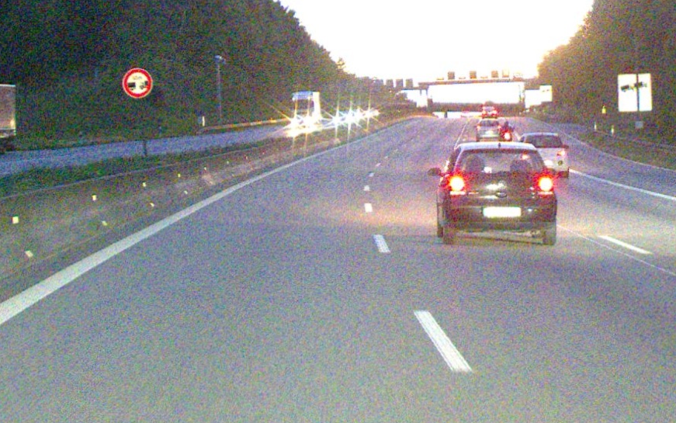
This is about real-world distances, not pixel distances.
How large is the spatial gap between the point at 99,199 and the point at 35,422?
24.4 metres

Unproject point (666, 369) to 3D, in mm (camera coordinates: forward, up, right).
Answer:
(17937, -1052, 2213)

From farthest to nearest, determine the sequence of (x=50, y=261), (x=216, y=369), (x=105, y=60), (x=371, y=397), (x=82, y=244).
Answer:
(x=105, y=60), (x=82, y=244), (x=50, y=261), (x=216, y=369), (x=371, y=397)

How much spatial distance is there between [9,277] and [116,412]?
12036mm

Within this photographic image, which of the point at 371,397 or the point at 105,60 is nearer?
the point at 371,397

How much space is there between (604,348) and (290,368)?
282 cm

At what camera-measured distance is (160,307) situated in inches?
950

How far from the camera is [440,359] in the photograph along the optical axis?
18.6m

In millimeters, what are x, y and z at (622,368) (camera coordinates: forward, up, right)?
(17974, -1051, 1922)

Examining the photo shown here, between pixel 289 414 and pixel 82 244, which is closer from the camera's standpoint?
pixel 289 414

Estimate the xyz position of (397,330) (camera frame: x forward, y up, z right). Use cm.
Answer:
(2123, -94, 47)

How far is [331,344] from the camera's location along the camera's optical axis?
65.2ft

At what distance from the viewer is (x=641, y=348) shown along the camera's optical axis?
64.0 feet

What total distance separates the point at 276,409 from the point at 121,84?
52.4m

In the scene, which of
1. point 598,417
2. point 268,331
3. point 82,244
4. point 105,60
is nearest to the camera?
point 598,417

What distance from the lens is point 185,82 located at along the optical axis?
67151mm

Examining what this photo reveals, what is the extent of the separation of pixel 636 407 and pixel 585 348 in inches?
163

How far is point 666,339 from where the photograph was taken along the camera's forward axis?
2052cm

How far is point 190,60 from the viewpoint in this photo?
67136 millimetres

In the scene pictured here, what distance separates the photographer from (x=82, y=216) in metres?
36.4

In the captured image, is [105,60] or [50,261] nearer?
[50,261]

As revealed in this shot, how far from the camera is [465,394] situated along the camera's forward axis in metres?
16.2

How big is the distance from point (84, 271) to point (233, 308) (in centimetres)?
611
